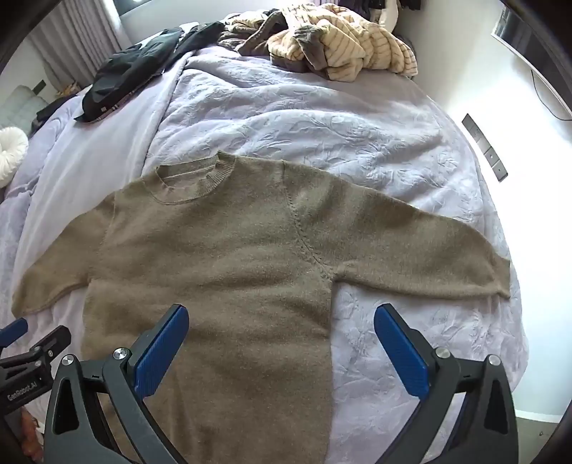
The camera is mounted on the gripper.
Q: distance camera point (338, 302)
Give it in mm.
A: 260 millimetres
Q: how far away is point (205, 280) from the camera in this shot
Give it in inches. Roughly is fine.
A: 11 inches
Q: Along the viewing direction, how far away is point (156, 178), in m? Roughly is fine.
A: 0.33 metres
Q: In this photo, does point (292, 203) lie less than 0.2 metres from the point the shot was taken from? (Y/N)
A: N
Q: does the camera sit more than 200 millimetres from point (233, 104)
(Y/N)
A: Y
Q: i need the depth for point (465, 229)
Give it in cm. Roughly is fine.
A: 25 centimetres
